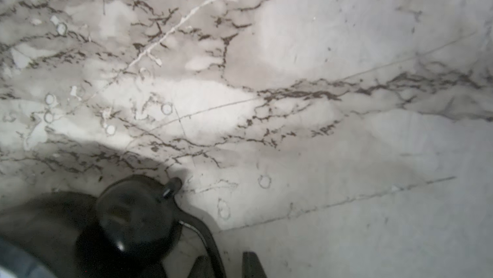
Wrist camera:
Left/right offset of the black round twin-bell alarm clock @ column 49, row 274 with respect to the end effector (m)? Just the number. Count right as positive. -0.055
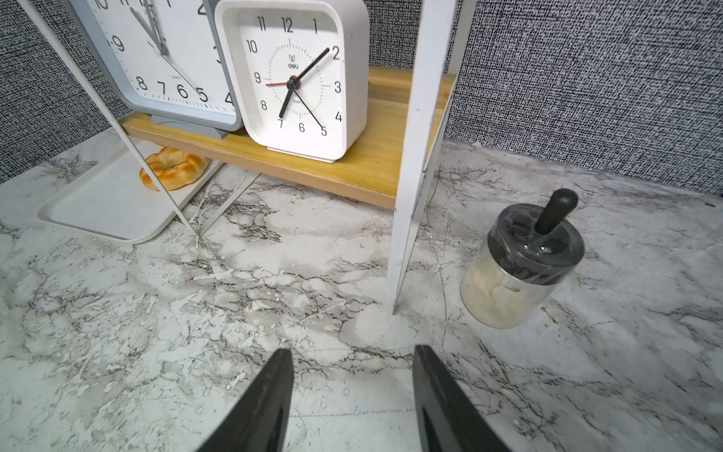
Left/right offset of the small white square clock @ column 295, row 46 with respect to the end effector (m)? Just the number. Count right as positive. -0.037
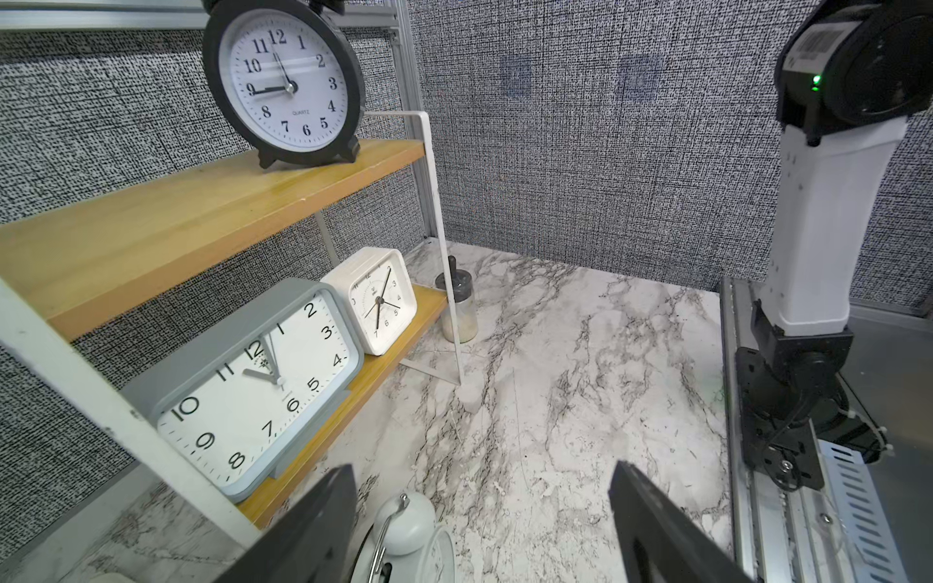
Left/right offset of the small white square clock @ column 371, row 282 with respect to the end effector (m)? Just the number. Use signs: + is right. -0.106
